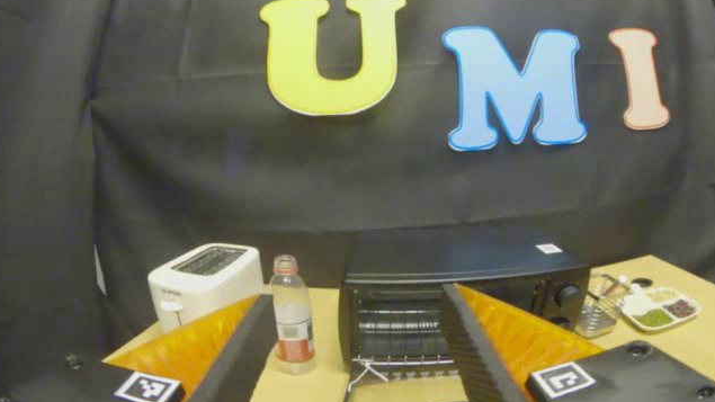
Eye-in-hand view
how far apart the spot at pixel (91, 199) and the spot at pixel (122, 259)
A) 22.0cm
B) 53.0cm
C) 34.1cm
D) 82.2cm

A

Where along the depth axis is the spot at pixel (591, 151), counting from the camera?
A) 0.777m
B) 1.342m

A

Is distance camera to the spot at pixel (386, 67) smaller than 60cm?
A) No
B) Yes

A

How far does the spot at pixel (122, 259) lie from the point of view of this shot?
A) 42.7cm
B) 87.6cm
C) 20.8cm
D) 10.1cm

B

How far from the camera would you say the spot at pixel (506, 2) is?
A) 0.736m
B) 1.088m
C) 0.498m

A

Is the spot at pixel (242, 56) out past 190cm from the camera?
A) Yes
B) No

B

